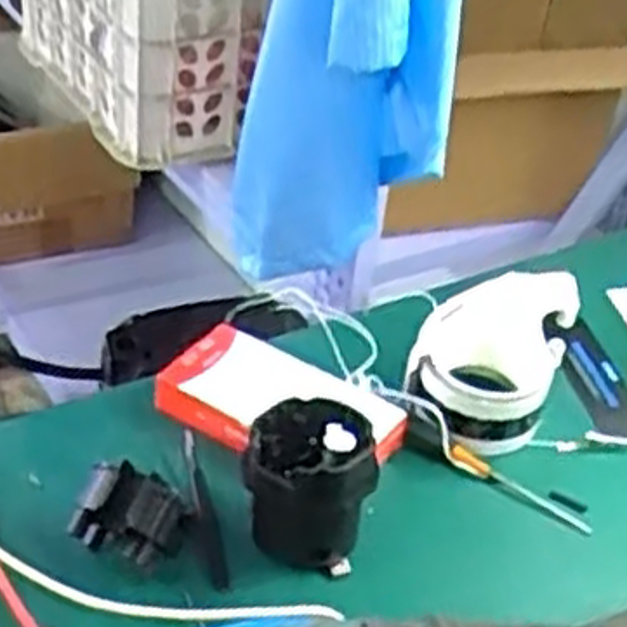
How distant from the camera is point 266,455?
684 mm

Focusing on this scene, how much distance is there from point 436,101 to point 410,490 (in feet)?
0.849

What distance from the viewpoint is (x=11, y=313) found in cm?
235.2

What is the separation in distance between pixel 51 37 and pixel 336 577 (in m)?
0.890

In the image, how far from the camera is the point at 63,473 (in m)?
0.727

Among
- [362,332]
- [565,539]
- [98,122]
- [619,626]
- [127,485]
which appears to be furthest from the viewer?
[98,122]

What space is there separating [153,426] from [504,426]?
0.755 feet

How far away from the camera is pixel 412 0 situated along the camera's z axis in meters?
0.751

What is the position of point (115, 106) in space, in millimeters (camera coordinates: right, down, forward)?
(-206, -214, 1264)

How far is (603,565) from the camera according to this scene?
0.748 metres

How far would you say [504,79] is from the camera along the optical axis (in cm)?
107.8

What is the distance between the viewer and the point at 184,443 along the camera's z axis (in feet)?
2.503

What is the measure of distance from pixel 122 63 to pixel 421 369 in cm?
55.5

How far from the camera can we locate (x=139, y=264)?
87.61 inches

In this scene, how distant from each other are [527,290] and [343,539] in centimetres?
25.0

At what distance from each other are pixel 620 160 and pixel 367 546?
2.165 feet

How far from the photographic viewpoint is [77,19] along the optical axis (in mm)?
1323

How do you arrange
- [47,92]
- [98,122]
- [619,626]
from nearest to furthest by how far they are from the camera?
[619,626]
[98,122]
[47,92]

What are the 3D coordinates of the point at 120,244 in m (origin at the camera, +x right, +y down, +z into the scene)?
(-0.367, -0.131, 2.294)

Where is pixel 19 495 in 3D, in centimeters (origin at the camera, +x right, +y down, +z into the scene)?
(-18.1, 11.2, 73.2)

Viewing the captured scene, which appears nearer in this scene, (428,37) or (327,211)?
(428,37)

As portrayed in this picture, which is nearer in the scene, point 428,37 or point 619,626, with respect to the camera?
point 619,626

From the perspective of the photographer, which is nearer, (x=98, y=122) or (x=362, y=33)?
(x=362, y=33)
